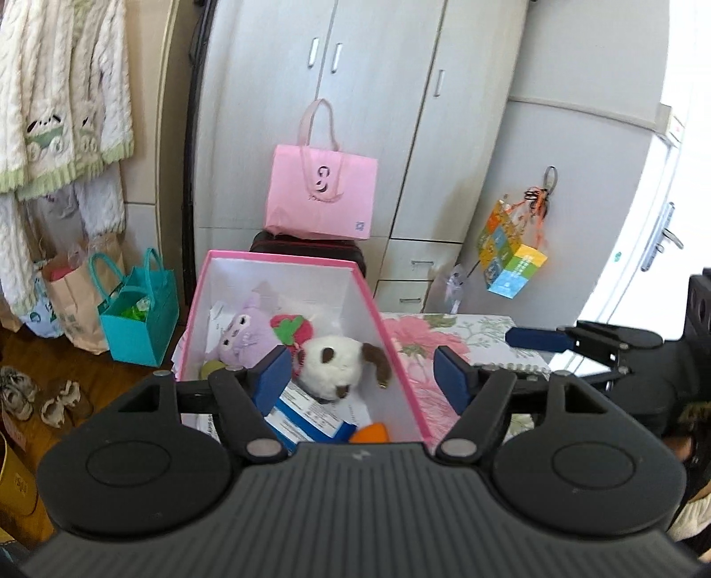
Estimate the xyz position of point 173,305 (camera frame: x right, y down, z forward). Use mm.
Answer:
(-644, 100, 1019)

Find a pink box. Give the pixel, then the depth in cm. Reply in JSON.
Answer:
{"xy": [394, 389], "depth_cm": 31.3}

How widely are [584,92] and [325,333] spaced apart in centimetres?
101.7

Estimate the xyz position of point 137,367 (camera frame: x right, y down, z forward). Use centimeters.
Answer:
(-84.7, 34.6, 102.5)

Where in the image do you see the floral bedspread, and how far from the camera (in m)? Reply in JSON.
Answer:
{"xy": [444, 329], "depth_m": 0.562}

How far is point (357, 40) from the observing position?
824 millimetres

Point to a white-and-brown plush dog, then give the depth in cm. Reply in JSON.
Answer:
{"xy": [337, 366], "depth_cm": 34.5}

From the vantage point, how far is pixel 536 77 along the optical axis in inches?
36.56

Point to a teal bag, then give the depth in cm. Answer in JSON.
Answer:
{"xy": [140, 320], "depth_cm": 78.5}

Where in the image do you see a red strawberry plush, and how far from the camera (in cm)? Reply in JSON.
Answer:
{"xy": [295, 329], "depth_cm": 37.5}

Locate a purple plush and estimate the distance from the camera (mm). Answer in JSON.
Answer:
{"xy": [242, 337], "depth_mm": 340}

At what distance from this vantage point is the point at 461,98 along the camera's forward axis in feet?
3.31

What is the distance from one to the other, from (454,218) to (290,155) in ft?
2.30

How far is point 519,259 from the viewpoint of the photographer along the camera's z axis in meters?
0.89

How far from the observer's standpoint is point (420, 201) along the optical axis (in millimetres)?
1192

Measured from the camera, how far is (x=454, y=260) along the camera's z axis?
4.575 ft

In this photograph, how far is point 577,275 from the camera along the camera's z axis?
0.77 m

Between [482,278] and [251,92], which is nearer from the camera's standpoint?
[251,92]

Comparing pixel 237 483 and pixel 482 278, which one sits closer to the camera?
pixel 237 483

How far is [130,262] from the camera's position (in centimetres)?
106.5

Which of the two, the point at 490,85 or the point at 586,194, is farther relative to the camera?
the point at 490,85

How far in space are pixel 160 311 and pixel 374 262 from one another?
79.3 cm

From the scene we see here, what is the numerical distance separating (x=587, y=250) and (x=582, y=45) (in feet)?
2.27
